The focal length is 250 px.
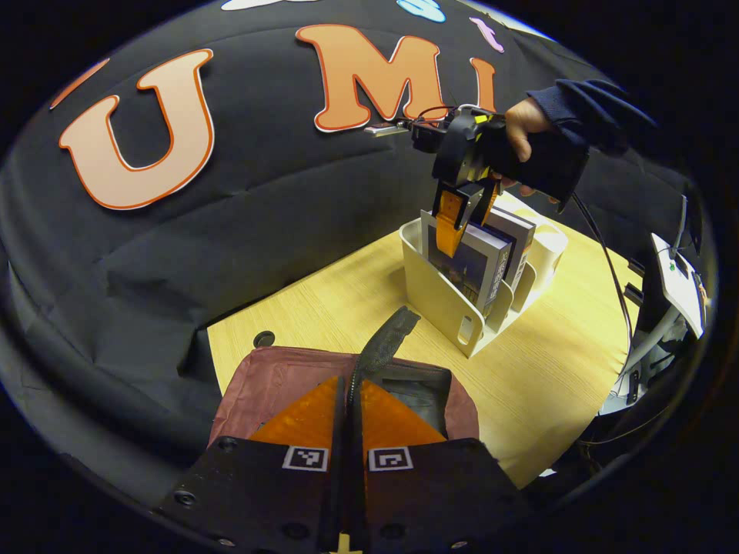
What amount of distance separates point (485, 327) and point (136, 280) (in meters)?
0.72

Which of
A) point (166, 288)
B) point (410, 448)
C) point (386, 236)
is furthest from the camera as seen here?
point (386, 236)

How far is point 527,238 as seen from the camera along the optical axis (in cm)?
32.6

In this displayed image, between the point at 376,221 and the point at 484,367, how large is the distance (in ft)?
1.54

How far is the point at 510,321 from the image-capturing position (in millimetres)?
465

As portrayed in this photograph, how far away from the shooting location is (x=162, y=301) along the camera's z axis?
0.39 meters

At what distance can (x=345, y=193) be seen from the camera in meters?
0.51

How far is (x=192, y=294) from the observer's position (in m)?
0.43

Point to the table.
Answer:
[543,369]

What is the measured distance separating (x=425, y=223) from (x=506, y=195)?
1.030 feet

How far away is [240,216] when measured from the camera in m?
0.40

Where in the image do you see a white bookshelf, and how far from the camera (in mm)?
(439, 300), 432 mm

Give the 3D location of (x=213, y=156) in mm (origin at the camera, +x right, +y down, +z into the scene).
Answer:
(-240, -222, 289)

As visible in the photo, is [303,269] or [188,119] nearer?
[188,119]

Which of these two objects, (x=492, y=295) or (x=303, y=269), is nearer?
(x=492, y=295)

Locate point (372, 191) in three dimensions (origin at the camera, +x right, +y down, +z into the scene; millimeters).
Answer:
(12, -227, 549)

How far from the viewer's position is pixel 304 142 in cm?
36.6

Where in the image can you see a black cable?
(609, 261)

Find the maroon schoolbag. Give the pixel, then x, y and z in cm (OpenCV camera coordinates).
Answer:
(282, 381), at (-12.6, 17.7, 31.8)

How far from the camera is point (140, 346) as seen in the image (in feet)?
1.08

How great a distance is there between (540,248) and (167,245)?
0.74m

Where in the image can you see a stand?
(678, 285)
